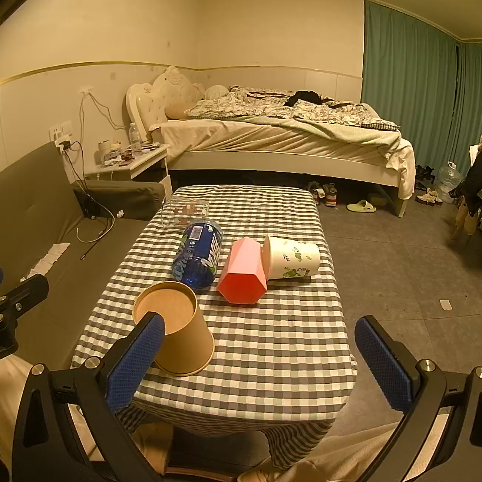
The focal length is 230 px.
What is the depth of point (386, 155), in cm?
129.3
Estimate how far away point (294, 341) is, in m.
0.282
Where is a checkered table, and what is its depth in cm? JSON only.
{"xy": [283, 334], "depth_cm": 29.1}
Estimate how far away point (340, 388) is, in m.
0.227
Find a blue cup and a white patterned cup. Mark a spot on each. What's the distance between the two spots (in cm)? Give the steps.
Blue cup: at (200, 256), depth ≈ 32.0 cm
White patterned cup: at (293, 258), depth ≈ 33.5 cm
Gap in the image plane ≈ 13.4 cm
Depth gap = 33.5 - 32.0 = 1.5 cm
Distance = sqrt(gap in the image plane^2 + depth gap^2) = sqrt(13.4^2 + 1.5^2) = 13.5 cm
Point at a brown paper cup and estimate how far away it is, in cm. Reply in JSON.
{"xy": [181, 330], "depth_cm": 20.4}
